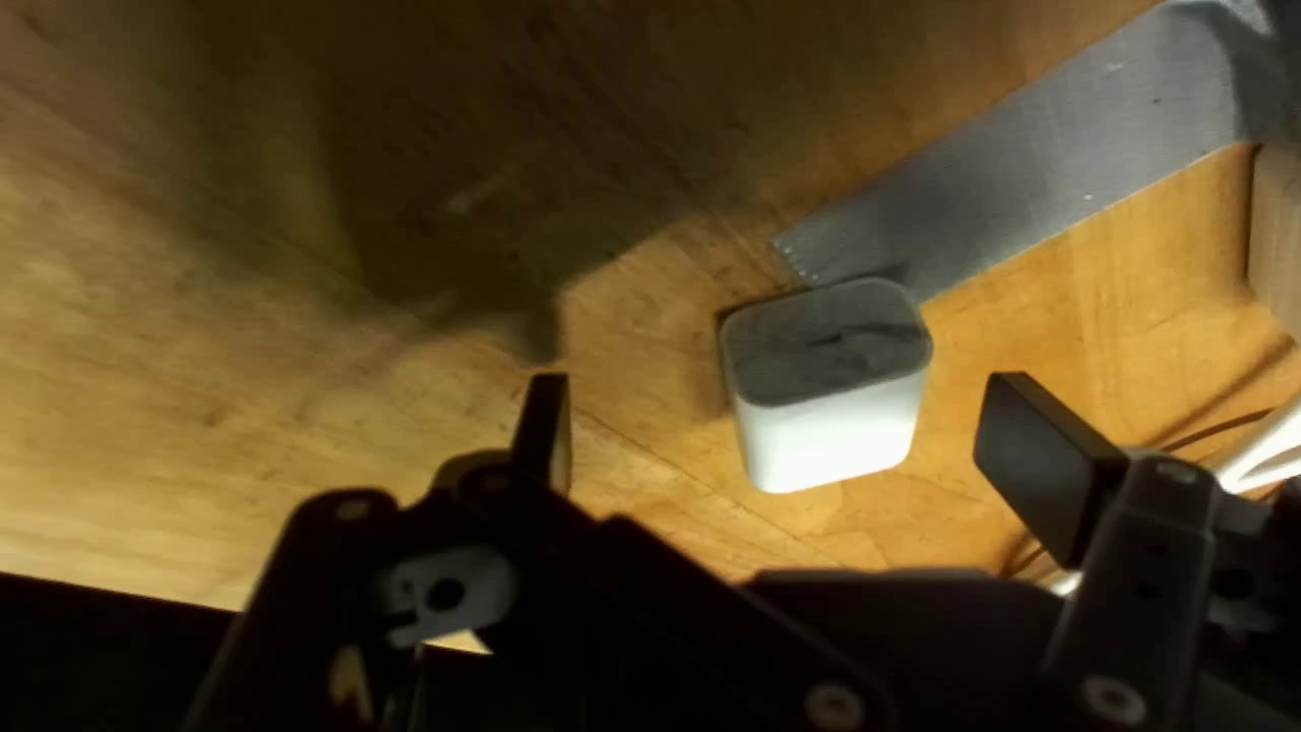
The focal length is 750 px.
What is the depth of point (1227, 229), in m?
0.171
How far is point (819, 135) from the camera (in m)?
0.130
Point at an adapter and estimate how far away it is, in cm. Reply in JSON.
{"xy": [828, 397], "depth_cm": 14.9}
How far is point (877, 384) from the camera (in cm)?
14.9
